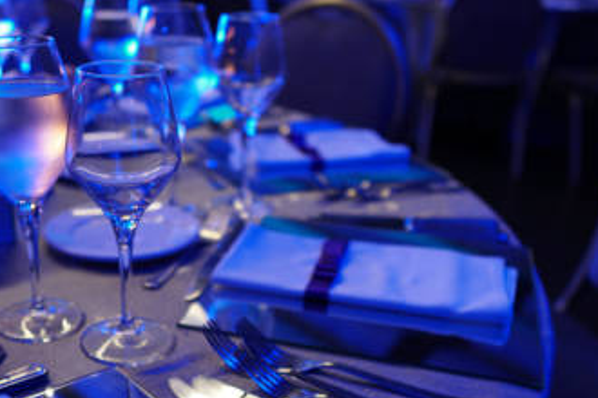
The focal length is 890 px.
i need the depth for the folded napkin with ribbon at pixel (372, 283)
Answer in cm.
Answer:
66.2 centimetres
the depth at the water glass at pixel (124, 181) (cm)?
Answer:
56.1 centimetres
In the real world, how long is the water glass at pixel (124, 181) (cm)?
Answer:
18.6 centimetres
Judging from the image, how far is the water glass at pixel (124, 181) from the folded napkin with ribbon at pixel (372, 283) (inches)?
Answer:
8.4 inches
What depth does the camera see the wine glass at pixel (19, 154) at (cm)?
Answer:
59.1 centimetres
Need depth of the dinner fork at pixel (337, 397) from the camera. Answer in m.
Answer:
0.542 metres
